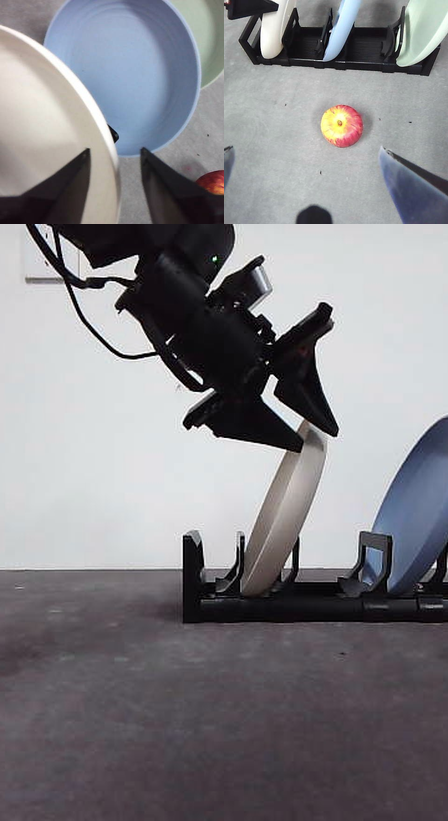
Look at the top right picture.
**How much reach is still needed along the approach axis to get level with the apple at pixel <341, 125>, in millimeters? Reply in plain English.**
It's 197 mm.

**Where do I need to move, side to side and up and down, to be pointing at the yellow plate at pixel <275, 28>, in millimeters? Reply in plain English.**
The offset is 65 mm to the left and 75 mm up.

**How far do I need to slide sideways to line up with the apple at pixel <341, 125>, in millimeters? Reply in plain English.**
My estimate is 49 mm to the right.

**In the direction the fingers point, how far is the yellow plate at pixel <275, 28> ahead of the jaws, in millimeters? Reply in plain English.**
299 mm forward.

